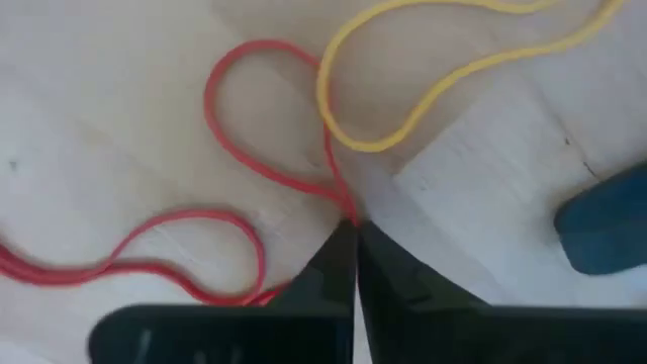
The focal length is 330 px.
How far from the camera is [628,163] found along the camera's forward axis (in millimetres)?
102

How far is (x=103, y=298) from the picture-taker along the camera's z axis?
4.36 inches

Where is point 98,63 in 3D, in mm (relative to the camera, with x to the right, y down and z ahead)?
(-56, -30, 82)

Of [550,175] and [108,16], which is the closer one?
[108,16]

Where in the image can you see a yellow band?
(430, 97)

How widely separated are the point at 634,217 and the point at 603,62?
50 millimetres

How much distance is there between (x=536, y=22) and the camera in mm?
84

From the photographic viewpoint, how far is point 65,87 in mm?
84

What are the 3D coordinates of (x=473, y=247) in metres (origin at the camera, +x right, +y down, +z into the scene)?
(0.052, 0.022, 0.111)

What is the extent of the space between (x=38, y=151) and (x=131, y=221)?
0.03 metres

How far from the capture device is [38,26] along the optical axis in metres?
0.08

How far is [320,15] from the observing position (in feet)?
0.27

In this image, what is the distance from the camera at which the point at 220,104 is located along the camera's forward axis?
8.8 cm

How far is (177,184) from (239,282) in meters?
0.04

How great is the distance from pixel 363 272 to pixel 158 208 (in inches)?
2.51

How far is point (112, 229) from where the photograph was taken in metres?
0.10

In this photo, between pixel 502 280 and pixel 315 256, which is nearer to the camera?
pixel 315 256
